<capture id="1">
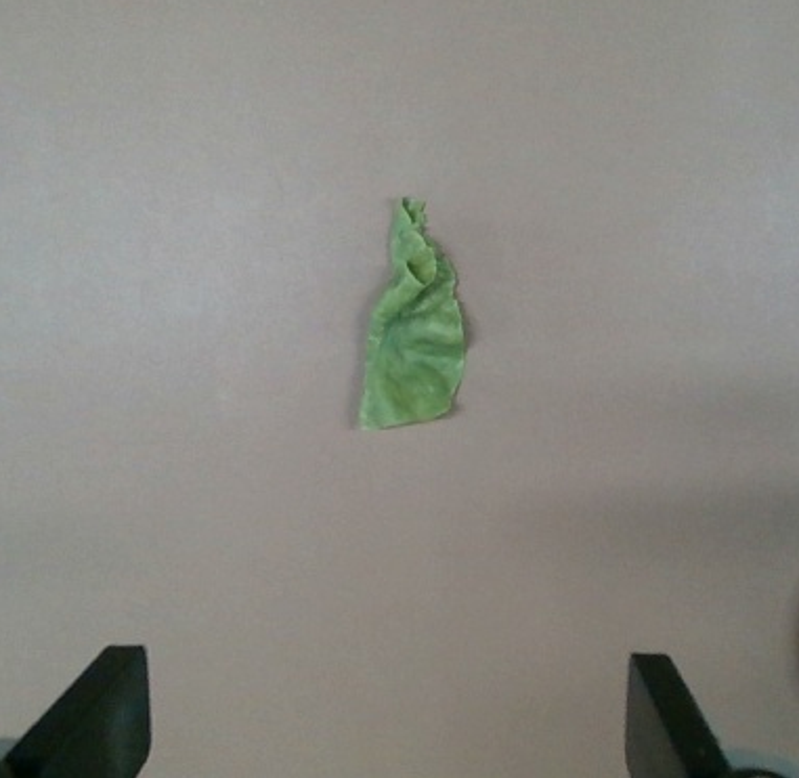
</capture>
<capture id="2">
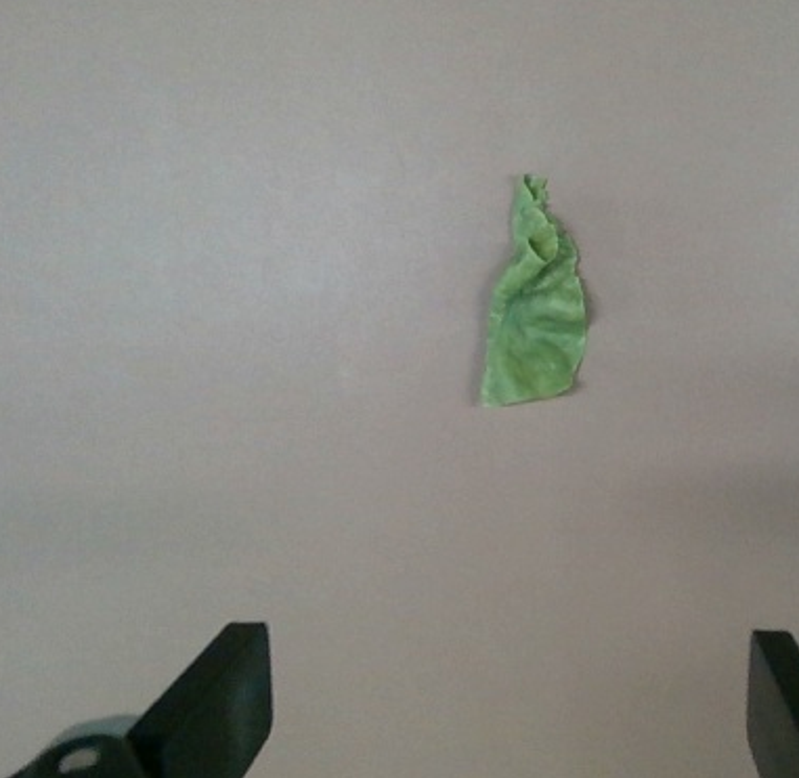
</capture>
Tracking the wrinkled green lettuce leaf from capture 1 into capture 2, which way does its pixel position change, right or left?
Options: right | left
right
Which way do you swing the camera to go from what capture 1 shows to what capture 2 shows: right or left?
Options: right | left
left
